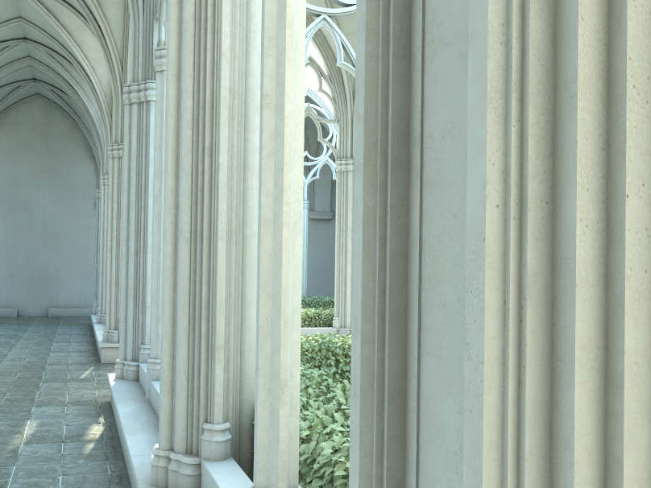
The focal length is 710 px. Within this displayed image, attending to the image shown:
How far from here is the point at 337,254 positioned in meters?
14.8

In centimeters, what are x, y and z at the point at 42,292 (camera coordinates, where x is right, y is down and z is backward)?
(-991, 171, -2457)

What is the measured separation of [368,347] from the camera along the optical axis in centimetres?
129

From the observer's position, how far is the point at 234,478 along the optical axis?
3.92 m

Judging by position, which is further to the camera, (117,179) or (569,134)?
(117,179)

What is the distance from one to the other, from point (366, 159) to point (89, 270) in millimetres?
25300

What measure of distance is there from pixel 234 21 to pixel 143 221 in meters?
4.71

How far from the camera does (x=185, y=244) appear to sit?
14.7 ft

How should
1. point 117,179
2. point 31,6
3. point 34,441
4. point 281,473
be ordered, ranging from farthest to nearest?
1. point 31,6
2. point 117,179
3. point 34,441
4. point 281,473

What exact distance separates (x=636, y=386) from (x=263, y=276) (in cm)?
229

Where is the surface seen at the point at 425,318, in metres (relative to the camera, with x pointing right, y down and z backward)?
(0.17, 0.13, -1.23)

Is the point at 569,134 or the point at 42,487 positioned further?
the point at 42,487

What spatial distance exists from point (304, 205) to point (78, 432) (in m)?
16.4

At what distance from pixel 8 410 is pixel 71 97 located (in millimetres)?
14712

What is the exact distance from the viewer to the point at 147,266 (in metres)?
8.70

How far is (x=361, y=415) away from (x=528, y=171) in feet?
1.93

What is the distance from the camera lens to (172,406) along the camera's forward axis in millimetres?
4509

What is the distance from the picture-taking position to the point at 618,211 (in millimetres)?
861

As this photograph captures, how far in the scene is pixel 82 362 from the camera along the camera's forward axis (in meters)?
12.8

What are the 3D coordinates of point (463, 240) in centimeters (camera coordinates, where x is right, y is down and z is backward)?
(21, -1, -112)

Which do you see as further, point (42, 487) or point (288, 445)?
point (42, 487)

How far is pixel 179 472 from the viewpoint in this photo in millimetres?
4345

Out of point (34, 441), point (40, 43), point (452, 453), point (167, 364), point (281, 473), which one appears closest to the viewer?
point (452, 453)
